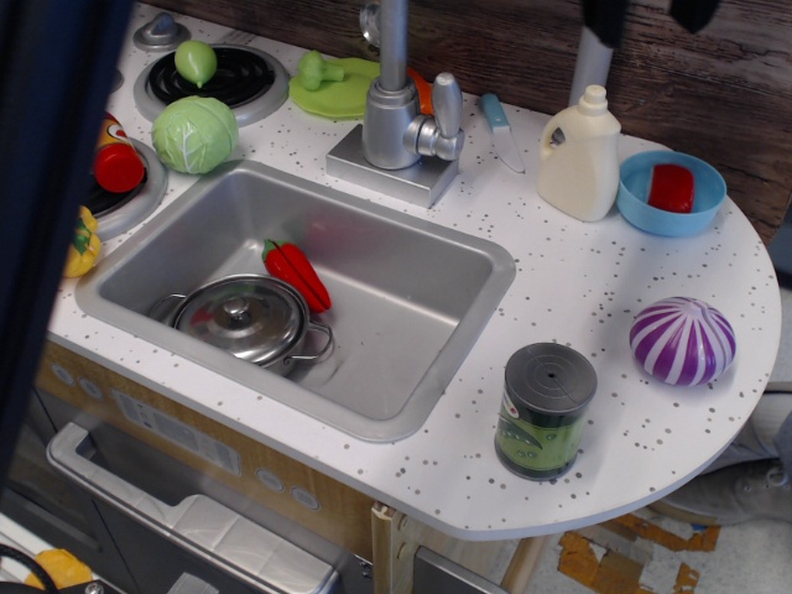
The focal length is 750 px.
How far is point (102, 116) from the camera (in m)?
0.165
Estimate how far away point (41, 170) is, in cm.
15.9
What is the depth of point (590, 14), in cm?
42.4
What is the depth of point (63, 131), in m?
0.159
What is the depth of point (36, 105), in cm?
15.1
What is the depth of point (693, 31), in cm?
42.9
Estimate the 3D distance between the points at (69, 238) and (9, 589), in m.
0.166
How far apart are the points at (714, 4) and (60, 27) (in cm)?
37.8
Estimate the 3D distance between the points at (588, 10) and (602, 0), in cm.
2.8
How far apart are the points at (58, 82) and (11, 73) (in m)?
0.010
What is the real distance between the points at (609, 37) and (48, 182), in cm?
33.6
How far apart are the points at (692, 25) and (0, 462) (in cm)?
41.0
